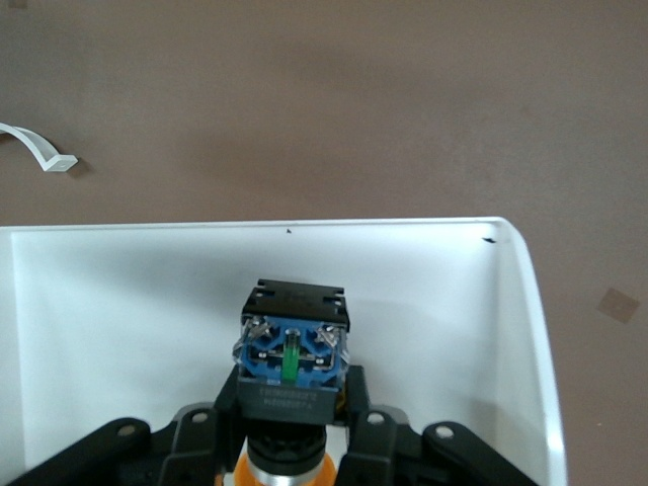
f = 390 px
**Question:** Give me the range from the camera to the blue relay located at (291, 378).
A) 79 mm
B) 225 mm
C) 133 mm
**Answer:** C

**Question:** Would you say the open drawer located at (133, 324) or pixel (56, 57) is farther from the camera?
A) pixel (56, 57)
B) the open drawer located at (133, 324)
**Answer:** A

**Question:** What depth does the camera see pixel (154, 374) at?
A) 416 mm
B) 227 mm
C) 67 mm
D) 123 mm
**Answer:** B

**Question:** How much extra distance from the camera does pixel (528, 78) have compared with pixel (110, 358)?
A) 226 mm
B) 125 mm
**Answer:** B

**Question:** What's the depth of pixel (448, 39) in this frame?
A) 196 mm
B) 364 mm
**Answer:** B

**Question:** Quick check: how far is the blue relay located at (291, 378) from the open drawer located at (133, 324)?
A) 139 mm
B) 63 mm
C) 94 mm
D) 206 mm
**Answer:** A

